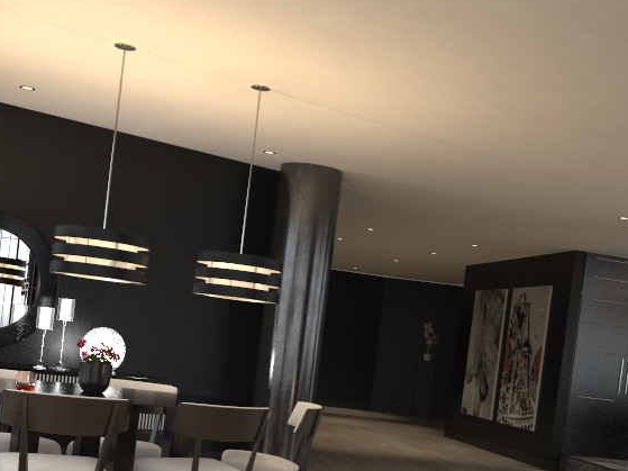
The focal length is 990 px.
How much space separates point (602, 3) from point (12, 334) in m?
5.35

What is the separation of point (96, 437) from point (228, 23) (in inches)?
98.9

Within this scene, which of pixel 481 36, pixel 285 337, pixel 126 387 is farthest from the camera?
pixel 285 337

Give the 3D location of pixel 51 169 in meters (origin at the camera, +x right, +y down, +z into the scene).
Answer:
(-2.07, -0.51, 8.09)

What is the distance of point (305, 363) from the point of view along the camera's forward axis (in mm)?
8576

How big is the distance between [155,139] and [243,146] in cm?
78

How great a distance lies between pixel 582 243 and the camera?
37.6 ft

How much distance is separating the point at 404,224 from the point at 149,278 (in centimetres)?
414

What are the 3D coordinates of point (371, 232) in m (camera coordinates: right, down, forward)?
(0.75, -0.04, 13.01)

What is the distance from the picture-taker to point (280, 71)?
5947mm

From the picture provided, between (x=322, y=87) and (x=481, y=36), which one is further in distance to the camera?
(x=322, y=87)

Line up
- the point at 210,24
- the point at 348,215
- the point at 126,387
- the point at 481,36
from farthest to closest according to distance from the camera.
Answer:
the point at 348,215, the point at 126,387, the point at 210,24, the point at 481,36

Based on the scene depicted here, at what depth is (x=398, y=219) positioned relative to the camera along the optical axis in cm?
1151

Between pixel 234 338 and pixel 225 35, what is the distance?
13.4 ft

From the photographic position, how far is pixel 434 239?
1298cm

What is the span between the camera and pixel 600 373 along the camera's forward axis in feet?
39.5

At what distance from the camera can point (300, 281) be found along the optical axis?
861 centimetres

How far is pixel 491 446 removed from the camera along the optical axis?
44.5 feet

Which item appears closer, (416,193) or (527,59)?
(527,59)

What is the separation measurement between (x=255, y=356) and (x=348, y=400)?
10.9 m

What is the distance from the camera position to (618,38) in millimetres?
4611

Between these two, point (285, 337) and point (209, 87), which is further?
point (285, 337)

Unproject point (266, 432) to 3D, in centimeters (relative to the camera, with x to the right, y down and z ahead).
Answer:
(-41, 170, 849)
